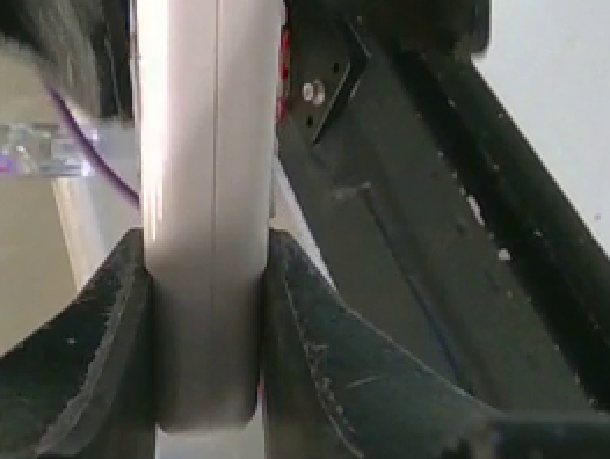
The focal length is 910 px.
the spot at pixel (138,328) depth estimate (cm):
10
the spot at pixel (15,40) range from camera (cm):
14
distance camera to the spot at pixel (606,156) (cm):
34
the spot at pixel (386,17) vs the spot at pixel (374,209) closest:
spot at pixel (386,17)
the spot at pixel (529,98) distance from viewpoint (cm):
37
the spot at pixel (202,307) camera depth (cm):
12
